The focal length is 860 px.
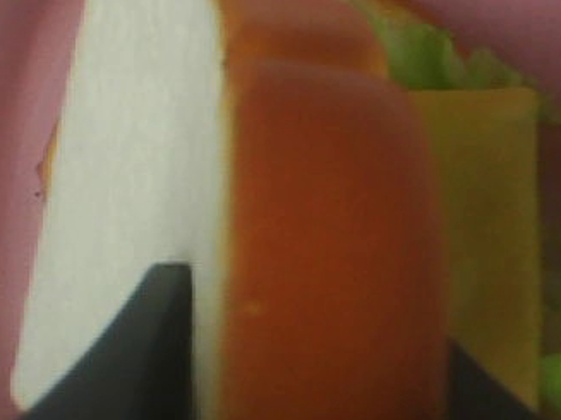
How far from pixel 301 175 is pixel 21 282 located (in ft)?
0.52

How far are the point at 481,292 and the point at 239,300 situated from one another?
0.07 meters

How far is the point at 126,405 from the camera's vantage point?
0.08 metres

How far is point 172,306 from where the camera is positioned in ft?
0.33

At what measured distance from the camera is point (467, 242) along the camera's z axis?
136 millimetres

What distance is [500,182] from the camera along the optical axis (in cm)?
13.9

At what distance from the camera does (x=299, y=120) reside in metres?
0.07

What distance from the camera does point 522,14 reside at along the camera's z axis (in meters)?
0.19

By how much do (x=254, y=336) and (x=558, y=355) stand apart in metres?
0.12

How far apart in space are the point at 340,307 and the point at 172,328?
0.03 m

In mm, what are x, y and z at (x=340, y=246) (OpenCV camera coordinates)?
(5, 3, 72)

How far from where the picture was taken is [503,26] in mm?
187

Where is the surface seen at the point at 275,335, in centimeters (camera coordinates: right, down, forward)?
(0.0, 1.0, 7.0)

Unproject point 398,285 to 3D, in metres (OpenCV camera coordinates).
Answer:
(0.010, 0.006, 0.073)

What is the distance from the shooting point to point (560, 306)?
16.6 centimetres

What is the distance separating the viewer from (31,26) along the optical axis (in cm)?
20.1
